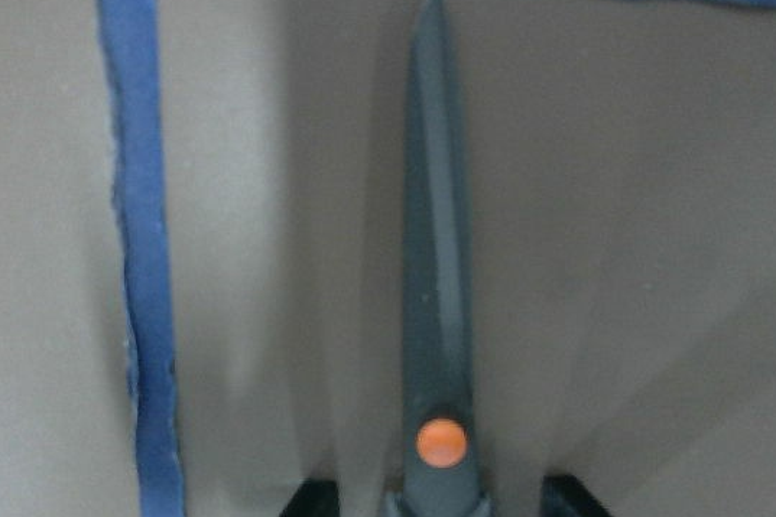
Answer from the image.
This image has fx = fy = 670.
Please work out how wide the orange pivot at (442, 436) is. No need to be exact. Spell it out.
One centimetre.
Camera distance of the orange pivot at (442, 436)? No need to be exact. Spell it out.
Thirteen centimetres.
